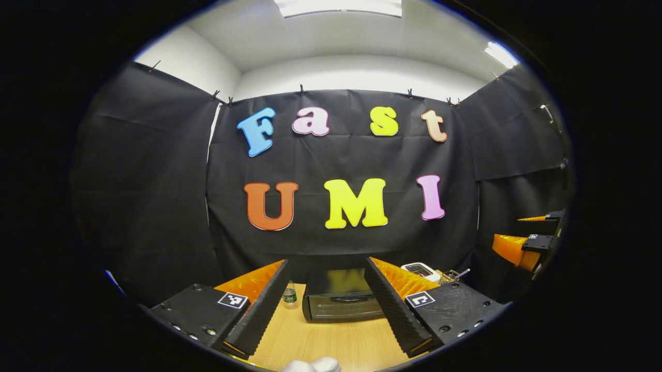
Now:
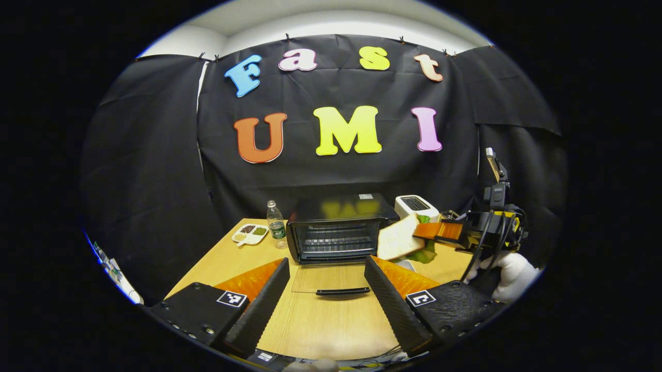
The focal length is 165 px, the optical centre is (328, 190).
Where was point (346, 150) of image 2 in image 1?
[354, 224]
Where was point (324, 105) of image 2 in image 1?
[334, 177]
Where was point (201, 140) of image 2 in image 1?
[210, 196]
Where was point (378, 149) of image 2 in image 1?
[385, 222]
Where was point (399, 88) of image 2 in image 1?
[406, 155]
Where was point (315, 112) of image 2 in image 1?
[326, 185]
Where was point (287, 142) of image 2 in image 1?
[297, 214]
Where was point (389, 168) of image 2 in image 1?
[395, 238]
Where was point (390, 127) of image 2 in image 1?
[396, 199]
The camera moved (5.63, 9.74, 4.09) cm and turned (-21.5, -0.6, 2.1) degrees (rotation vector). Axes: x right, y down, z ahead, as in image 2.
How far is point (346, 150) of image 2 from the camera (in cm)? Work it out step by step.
Same point in image 1: (354, 224)
Lens distortion: too large to triangulate
Depth by eye ≈ 81.3 cm
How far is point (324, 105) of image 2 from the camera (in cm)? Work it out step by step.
Same point in image 1: (334, 177)
Lens distortion: too large to triangulate
Depth by eye ≈ 76.3 cm
